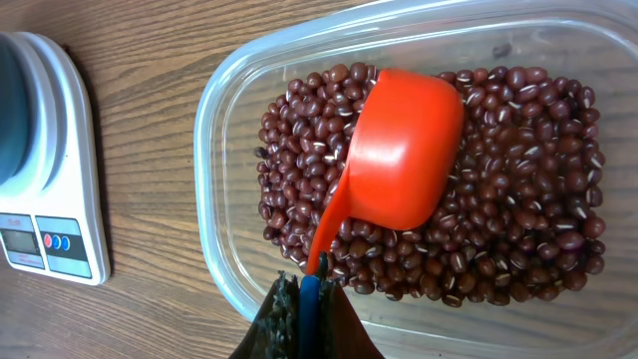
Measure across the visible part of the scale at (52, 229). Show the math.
Physical span ≈ 20.7 cm
Edges: (55, 44), (55, 276)
Apparent span = 276 - 44 = 232 px
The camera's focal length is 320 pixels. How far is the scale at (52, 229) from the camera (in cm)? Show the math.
Distance = focal length * physical span / apparent span = 320 * 20.7 / 232 = 28.6 cm
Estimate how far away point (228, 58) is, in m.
0.12
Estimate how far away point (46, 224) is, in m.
0.29
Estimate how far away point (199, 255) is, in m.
0.24
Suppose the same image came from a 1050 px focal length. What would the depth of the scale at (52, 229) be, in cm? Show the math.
Distance = focal length * physical span / apparent span = 1050 * 20.7 / 232 = 93.7 cm
